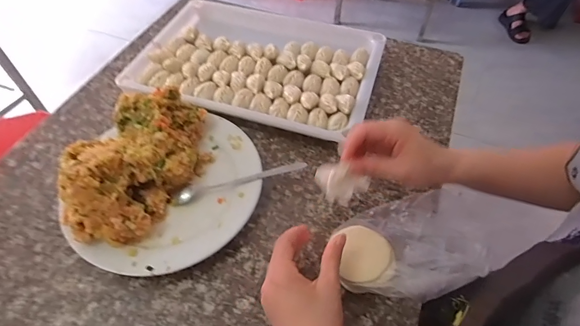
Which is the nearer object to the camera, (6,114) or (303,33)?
(303,33)

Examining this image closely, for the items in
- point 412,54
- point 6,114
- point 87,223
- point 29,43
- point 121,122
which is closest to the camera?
point 87,223

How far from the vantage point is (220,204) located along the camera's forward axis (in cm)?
46.0

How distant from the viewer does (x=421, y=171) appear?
37.1 cm

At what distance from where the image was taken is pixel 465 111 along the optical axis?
1.743 metres

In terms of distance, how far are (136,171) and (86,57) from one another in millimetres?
1895

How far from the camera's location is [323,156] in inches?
20.66

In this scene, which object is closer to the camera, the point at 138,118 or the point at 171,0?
the point at 138,118

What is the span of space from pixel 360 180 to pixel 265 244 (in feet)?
0.480

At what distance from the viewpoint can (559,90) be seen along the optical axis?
171.5 cm

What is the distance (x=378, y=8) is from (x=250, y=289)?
200.8 cm

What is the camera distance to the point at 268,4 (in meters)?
2.108

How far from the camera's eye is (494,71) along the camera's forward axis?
1.823m

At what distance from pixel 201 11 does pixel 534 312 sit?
26.65 inches

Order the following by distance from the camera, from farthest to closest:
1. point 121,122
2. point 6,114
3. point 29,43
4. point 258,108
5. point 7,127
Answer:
point 29,43
point 6,114
point 7,127
point 258,108
point 121,122

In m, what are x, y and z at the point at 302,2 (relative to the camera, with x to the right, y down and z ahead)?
(0.074, -0.960, 2.164)

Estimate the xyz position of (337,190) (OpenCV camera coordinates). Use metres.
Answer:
(0.051, 0.030, 0.388)

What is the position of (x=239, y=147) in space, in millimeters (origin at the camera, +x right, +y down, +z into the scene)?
(-71, -23, 508)

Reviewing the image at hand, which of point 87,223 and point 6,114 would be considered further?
point 6,114

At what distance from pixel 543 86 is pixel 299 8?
1.339 metres

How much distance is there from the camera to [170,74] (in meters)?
0.576

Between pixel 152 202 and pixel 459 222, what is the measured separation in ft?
1.192

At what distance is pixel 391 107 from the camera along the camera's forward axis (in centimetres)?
58.5
